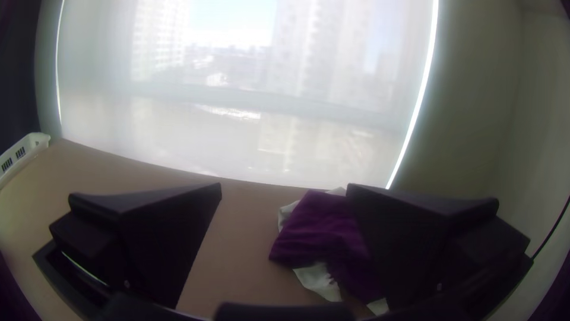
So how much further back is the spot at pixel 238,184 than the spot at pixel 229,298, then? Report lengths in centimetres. 29.2 cm.
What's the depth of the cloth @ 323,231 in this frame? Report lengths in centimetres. 33.1 cm.
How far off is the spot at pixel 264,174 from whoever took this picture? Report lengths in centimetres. 80.7 cm.
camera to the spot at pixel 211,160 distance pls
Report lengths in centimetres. 78.6 cm.
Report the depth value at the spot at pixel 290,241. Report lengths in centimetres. 33.7 cm.
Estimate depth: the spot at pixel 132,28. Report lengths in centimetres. 54.8 cm.
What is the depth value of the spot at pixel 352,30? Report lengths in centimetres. 58.1 cm.
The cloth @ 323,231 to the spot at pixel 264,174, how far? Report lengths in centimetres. 50.0 cm.
